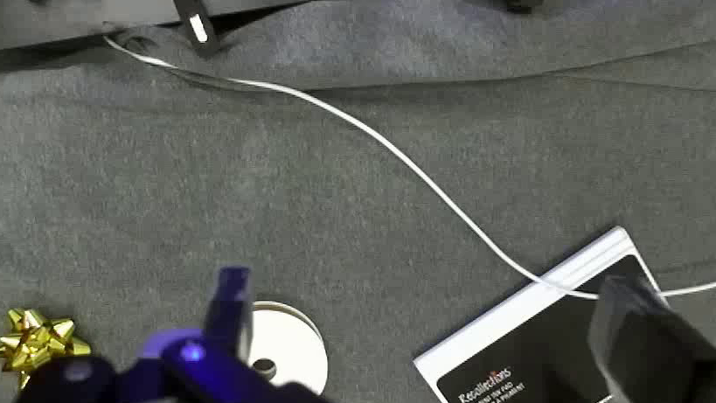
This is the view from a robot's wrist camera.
The depth of pixel <313, 261> is 50.1 cm.
In the real scene, pixel <159, 213> and pixel <648, 186> are separated by 38.0 cm, point to point.
When pixel <113, 156> and pixel <430, 398> are compared by distance to the camera, the closer is pixel <113, 156>.
Seen from the camera, pixel <675, 184> lies at a depth of 52.5 cm.
